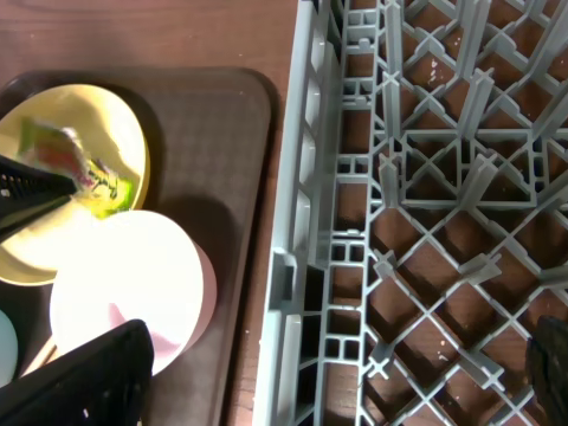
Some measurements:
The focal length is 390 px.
claw tip to the wrapper seen at column 83, row 172 distance ... 345 millimeters
lateral gap from the gripper to the white bowl seen at column 124, row 295 ... left 173 millimeters
the plate seen at column 30, row 241 approach depth from the jaw tips ... 228 millimeters
